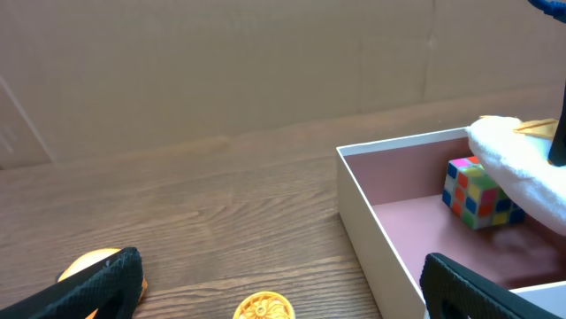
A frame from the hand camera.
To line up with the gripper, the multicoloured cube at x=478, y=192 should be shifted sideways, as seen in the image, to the left.
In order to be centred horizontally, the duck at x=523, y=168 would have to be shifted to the left.
